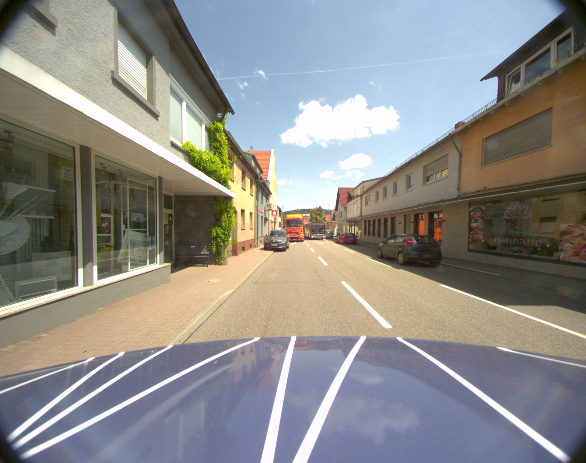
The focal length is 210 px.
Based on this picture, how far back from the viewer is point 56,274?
3.32 meters

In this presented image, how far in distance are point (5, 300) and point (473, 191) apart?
48.5 feet

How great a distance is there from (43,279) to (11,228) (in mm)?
866

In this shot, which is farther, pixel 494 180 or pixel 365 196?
pixel 365 196

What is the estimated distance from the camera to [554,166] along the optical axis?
22.7 feet

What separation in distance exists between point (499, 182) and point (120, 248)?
44.6 ft

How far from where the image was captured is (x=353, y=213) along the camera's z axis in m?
35.3

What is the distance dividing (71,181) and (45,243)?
4.42ft

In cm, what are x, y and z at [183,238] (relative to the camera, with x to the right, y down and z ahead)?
(-472, 19, 878)

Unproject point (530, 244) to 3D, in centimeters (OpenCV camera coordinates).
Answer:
(924, 42, 806)

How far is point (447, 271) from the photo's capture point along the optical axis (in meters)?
8.84

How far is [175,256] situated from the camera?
322 inches

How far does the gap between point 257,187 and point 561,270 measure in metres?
17.6

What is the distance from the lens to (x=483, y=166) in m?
9.51

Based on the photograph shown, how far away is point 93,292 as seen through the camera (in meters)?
3.73

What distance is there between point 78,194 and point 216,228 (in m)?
5.49

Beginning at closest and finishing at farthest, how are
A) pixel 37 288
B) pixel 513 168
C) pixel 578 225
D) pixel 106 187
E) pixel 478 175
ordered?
pixel 37 288 → pixel 106 187 → pixel 578 225 → pixel 513 168 → pixel 478 175

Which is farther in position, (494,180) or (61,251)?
(494,180)

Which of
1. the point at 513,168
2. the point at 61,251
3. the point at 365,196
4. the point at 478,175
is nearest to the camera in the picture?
the point at 61,251

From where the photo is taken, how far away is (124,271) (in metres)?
4.51

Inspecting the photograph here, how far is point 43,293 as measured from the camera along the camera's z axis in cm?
309

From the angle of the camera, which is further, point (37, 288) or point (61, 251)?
point (61, 251)

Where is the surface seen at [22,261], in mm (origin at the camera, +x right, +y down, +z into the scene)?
(-4246, 440, 3216)
